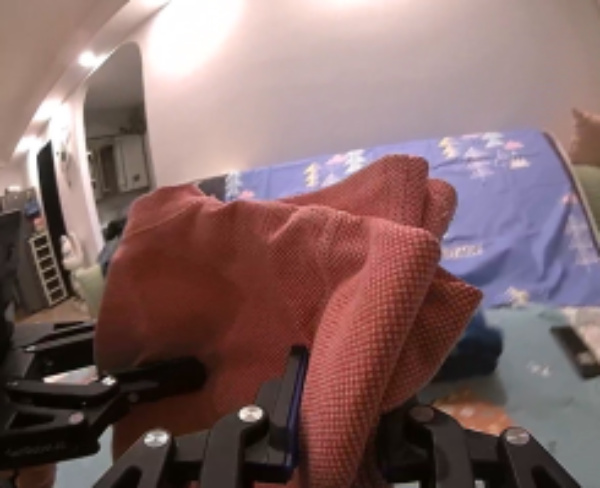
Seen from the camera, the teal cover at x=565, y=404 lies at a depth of 276mm.
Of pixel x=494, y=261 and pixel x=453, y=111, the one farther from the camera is pixel x=453, y=111.
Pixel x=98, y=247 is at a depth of 2819mm.
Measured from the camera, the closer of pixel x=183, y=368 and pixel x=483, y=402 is pixel x=183, y=368.
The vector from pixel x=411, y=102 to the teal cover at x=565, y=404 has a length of 1288mm.
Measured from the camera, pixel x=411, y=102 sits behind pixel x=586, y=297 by 664mm.
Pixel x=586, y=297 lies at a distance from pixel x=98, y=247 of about 3661mm.
